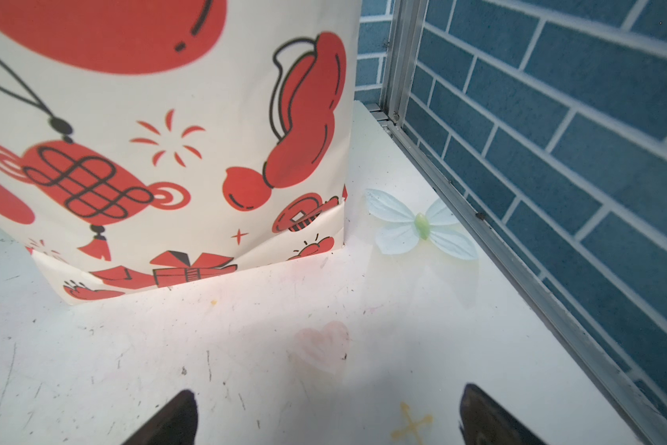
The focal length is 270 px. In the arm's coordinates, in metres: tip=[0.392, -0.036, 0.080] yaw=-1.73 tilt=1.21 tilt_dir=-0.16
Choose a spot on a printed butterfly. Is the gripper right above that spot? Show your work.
Printed butterfly: at (422, 229)
Where the gripper would land: (322, 439)
Gap right in the picture ≈ 0.095 m
Gap up in the picture ≈ 0.153 m
Picture right, in the arm's axes = (cos(yaw), sin(yaw)) = (cos(-1.73), sin(-1.73)) = (-0.159, -0.987)
Picture up, in the arm's axes = (-sin(yaw), cos(yaw)) = (0.987, -0.159)
Move = gap right × picture right + gap up × picture up = 0.095 × (-0.159, -0.987) + 0.153 × (0.987, -0.159) = (0.136, -0.118) m
Target = tip + move = (0.392, -0.036) + (0.136, -0.118) = (0.528, -0.154) m
Distance to move = √(0.136² + (-0.118)²) = 0.180 m
Lined up (within 0.02 m)? 0.180 ≥ 0.02, so no
